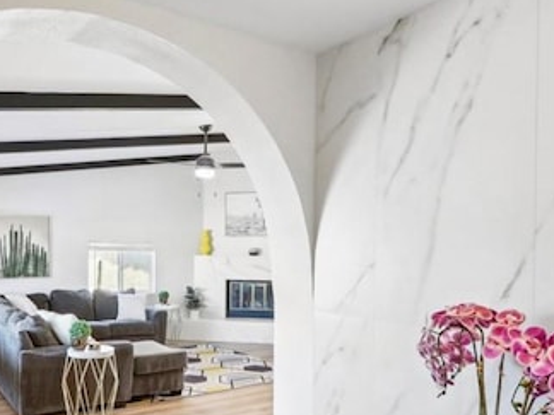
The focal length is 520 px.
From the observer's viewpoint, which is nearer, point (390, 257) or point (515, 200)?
point (515, 200)

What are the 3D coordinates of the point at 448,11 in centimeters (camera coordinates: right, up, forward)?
(60, 69, 202)

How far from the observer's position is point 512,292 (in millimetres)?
1728

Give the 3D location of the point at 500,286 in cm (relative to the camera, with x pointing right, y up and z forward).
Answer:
(71, -26, 176)

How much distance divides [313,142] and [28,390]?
316 cm

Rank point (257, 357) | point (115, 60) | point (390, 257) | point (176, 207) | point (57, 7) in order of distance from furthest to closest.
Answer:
point (176, 207), point (257, 357), point (115, 60), point (390, 257), point (57, 7)

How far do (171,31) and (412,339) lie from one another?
1489 millimetres

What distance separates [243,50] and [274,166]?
1.68 ft

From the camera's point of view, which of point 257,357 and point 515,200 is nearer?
point 515,200

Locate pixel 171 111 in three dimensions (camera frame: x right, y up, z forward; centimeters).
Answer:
(-90, 79, 433)

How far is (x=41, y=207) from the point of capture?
7119 mm

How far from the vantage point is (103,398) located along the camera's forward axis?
418 cm

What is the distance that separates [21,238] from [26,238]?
73mm

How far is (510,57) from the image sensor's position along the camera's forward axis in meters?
1.82

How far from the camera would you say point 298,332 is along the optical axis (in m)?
2.42

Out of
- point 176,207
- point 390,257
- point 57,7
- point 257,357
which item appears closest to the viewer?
point 57,7

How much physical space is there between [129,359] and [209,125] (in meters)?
2.64

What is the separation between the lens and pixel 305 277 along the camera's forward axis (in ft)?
7.86

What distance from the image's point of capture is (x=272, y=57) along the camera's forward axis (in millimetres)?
2358

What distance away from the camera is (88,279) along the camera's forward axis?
750 cm

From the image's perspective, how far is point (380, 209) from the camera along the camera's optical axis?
7.03 feet

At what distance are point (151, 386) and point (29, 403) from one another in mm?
1189

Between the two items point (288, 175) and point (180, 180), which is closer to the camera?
point (288, 175)
